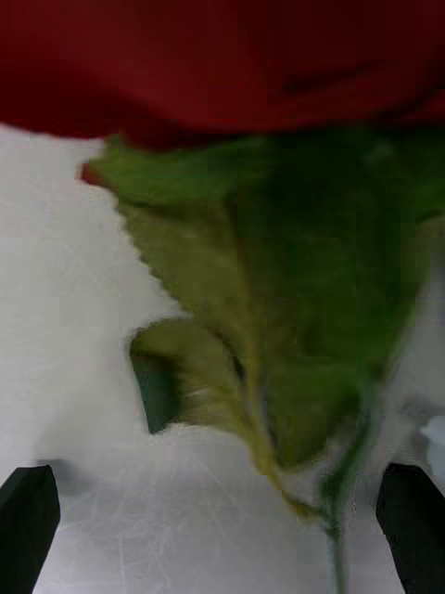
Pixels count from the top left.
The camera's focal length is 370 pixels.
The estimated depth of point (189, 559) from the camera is 118 mm.
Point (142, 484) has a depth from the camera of 110 mm.
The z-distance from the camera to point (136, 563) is 119 mm.
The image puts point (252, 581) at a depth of 120 mm.
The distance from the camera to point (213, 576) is 120 mm.
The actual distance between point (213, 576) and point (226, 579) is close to 4 mm.
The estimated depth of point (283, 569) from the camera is 117 mm.
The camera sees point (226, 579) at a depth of 120 mm.
